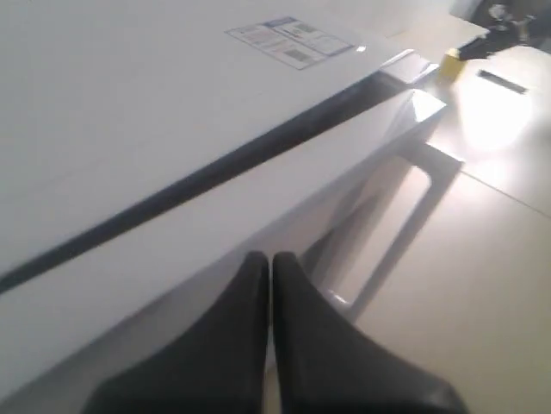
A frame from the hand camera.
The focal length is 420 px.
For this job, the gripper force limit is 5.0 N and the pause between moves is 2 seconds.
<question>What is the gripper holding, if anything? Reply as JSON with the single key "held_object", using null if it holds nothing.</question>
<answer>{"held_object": null}</answer>
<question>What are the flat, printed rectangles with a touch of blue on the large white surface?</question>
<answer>Labels or stickers</answer>
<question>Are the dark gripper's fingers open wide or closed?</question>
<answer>Closed, or nearly so</answer>
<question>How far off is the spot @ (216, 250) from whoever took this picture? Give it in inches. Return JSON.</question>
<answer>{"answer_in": 5.5}</answer>
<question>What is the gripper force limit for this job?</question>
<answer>The gripper force limit is 5.0 N.</answer>
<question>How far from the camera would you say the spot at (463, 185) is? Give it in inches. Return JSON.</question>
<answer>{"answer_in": 28.5}</answer>
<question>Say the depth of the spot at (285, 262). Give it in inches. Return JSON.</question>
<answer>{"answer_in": 4.1}</answer>
